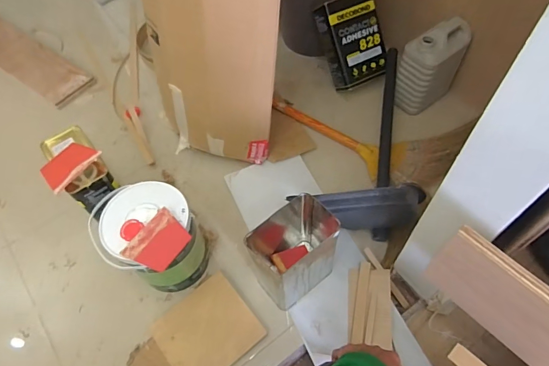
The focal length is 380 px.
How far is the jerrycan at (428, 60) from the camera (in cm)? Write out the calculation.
Opposite edges: (454, 16), (409, 114)
Physical size ≈ 30.3 cm
Apparent size = √((454 − 409)² + (114 − 16)²) = 108 px
Distance from the camera = focal length × physical size ÷ apparent size = 380 × 30.3 ÷ 108 = 106.6 cm
